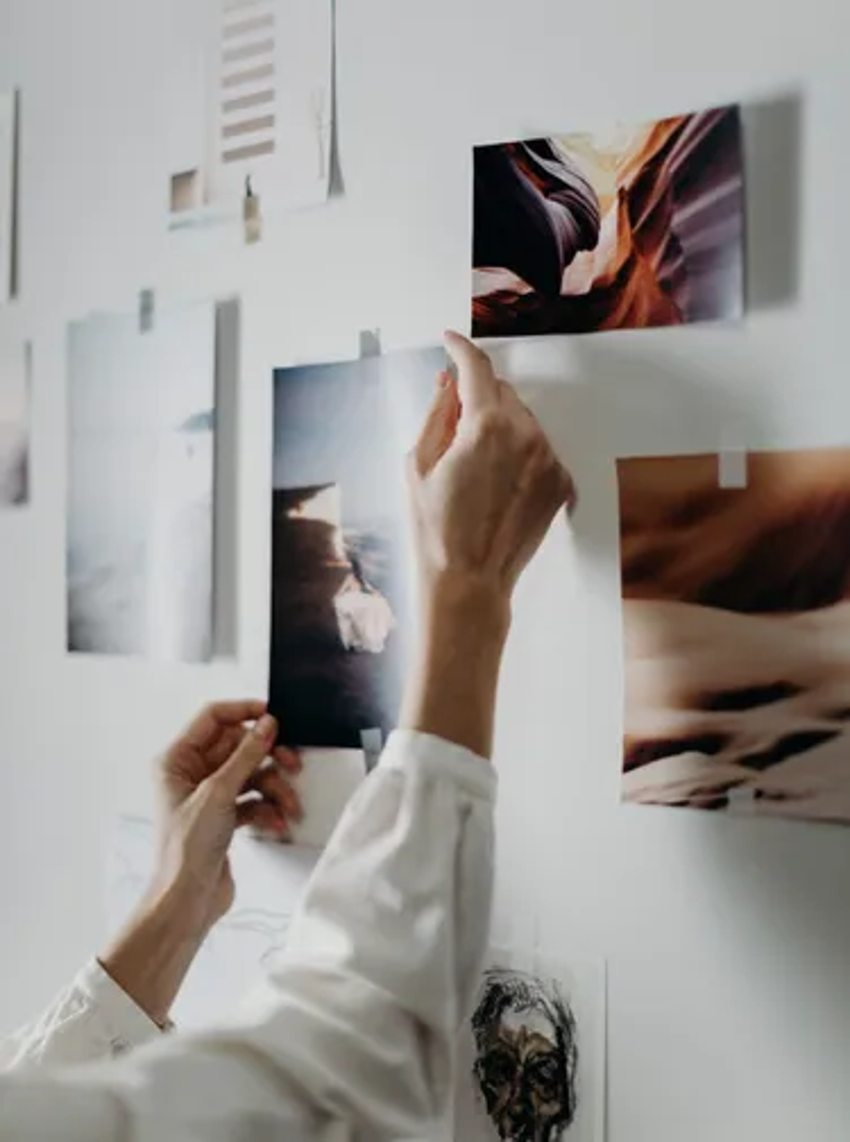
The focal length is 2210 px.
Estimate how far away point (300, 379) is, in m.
1.283
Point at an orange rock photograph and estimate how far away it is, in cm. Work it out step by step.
Position in the image: (610, 229)
Edge pixels: (474, 263), (742, 193)
Apparent size = √((742 − 474)² + (263 − 193)²) = 277 px
True size ≈ 14.5 cm
Depth = focal length × true size ÷ apparent size = 2210 × 14.5 ÷ 277 = 115.7 cm
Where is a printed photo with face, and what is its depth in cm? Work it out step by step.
Position in the image: (343, 544)
Edge pixels: (329, 744), (357, 363)
Apparent size = √((357 − 329)² + (744 − 363)²) = 382 px
True size ≈ 21.9 cm
Depth = focal length × true size ÷ apparent size = 2210 × 21.9 ÷ 382 = 126.7 cm
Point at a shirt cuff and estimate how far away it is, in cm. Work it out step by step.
Position in the image: (443, 762)
Edge pixels: (388, 742), (497, 782)
Apparent size = √((497 − 388)² + (782 − 742)²) = 116 px
True size ≈ 5.6 cm
Depth = focal length × true size ÷ apparent size = 2210 × 5.6 ÷ 116 = 106.7 cm
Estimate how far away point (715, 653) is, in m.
1.131
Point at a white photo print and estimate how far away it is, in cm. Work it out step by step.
Position in the image: (141, 486)
Edge pixels: (137, 318), (137, 653)
Apparent size = 653 − 318 = 335 px
True size ≈ 20.9 cm
Depth = focal length × true size ÷ apparent size = 2210 × 20.9 ÷ 335 = 137.9 cm
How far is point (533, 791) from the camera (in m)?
1.201
